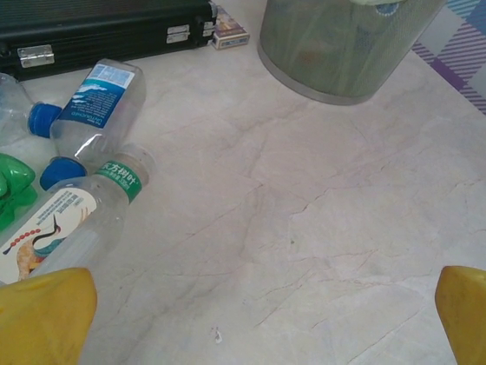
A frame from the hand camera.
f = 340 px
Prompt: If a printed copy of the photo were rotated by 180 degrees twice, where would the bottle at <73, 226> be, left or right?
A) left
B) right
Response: A)

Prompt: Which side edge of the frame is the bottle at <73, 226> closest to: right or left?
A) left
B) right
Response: A)

